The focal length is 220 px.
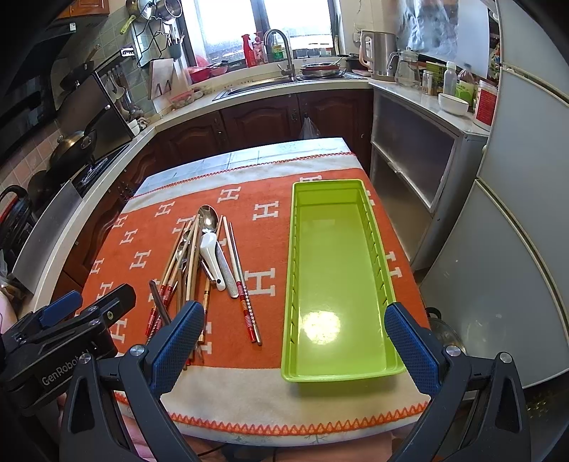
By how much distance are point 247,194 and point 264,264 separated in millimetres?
188

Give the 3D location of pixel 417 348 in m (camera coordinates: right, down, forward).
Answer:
(0.051, 0.043, 0.072)

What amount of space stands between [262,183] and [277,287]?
0.840 ft

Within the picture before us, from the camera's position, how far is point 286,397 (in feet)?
0.651

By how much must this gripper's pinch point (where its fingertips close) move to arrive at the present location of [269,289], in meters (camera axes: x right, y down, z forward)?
(-0.034, 0.025, 0.165)

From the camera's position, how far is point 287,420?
180mm

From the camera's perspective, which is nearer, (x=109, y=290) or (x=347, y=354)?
(x=347, y=354)

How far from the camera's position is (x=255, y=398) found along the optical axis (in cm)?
20.0

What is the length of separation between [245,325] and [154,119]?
128.1 centimetres

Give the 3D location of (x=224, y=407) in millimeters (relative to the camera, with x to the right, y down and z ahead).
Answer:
(-82, 191, 193)

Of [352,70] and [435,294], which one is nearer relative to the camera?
[435,294]

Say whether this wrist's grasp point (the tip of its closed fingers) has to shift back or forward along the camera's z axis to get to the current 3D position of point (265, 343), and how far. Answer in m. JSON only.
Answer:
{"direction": "forward", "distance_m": 0.116}

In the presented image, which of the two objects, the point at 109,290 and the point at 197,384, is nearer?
the point at 197,384

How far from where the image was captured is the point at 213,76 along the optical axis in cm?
110.7

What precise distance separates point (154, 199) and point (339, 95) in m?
0.927

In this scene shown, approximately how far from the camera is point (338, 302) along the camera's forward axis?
267 mm

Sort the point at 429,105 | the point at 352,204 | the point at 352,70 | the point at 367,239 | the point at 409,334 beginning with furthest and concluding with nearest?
1. the point at 352,70
2. the point at 429,105
3. the point at 352,204
4. the point at 367,239
5. the point at 409,334

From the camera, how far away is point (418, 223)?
0.784 m

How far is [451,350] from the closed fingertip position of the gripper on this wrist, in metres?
0.091

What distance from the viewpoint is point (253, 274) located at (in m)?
0.313

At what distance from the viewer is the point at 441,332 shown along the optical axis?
56.0 centimetres

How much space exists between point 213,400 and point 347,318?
19.5 centimetres

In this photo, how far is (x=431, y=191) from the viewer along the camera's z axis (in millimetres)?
640

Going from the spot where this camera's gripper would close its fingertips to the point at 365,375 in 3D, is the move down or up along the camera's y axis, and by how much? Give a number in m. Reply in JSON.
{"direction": "down", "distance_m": 0.084}

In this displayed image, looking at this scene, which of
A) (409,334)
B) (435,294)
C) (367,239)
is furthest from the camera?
(435,294)

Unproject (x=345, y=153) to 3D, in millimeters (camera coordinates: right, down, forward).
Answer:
(130, -228, 505)

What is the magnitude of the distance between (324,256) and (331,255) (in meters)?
0.011
